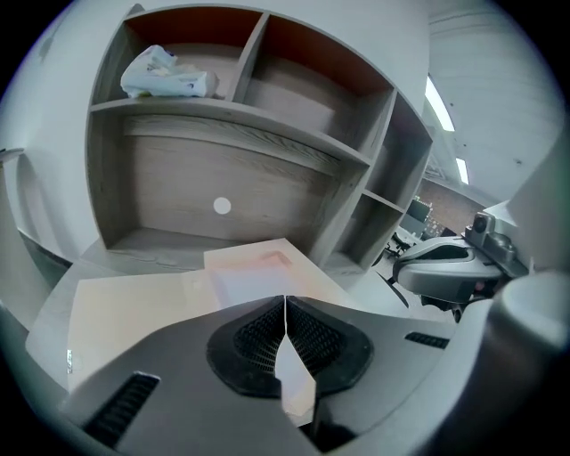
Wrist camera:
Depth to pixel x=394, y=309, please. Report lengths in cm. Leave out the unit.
34.9
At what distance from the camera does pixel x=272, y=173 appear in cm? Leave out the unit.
34.7
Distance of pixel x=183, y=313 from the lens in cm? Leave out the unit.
18.3
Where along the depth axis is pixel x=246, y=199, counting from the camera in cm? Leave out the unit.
36.6
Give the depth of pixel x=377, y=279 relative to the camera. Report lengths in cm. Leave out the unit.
48.4
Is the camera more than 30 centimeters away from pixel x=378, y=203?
Yes.
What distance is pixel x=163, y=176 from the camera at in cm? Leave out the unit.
26.9
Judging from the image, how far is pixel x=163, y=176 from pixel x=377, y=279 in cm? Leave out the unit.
82.0
